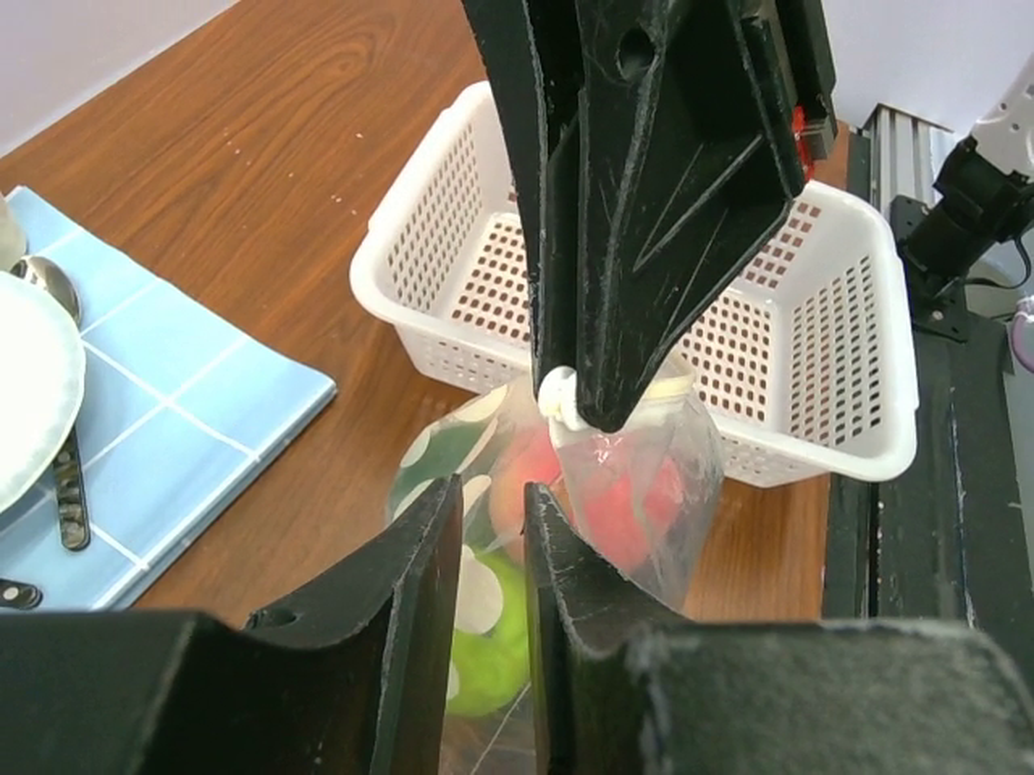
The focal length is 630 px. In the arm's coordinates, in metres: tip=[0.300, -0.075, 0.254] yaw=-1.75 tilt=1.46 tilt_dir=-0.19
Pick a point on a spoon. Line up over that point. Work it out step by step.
Spoon: pixel (37, 270)
Spot straight below the gripper: (451, 687)
Gap right in the image: about -0.290 m
Gap up in the image: about 0.240 m
Image right, in the arm's axes = (cos(yaw), sin(yaw)) = (cos(-1.75), sin(-1.75)) = (-0.178, -0.984)
Image up, in the arm's axes = (-sin(yaw), cos(yaw)) = (0.984, -0.178)
Move = gap right * image right + gap up * image up = -0.290 * (-0.178, -0.984) + 0.240 * (0.984, -0.178) = (0.288, 0.243) m
Target = tip + move = (0.300, -0.075) + (0.288, 0.243) = (0.588, 0.168) m
Distance to move = sqrt(0.288^2 + 0.243^2) = 0.377 m
Already lined up (within 0.02 m)? 0.377 >= 0.02, so no
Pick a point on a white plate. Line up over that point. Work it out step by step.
White plate: pixel (41, 346)
Spot straight below the gripper: (451, 687)
Gap right in the image: about -0.259 m
Gap up in the image: about 0.174 m
Image right, in the arm's axes = (cos(yaw), sin(yaw)) = (cos(-1.75), sin(-1.75)) = (-0.178, -0.984)
Image up, in the arm's axes = (-sin(yaw), cos(yaw)) = (0.984, -0.178)
Move = gap right * image right + gap up * image up = -0.259 * (-0.178, -0.984) + 0.174 * (0.984, -0.178) = (0.217, 0.224) m
Target = tip + move = (0.300, -0.075) + (0.217, 0.224) = (0.517, 0.149) m
Distance to move = sqrt(0.217^2 + 0.224^2) = 0.312 m
Already lined up (within 0.02 m)? 0.312 >= 0.02, so no
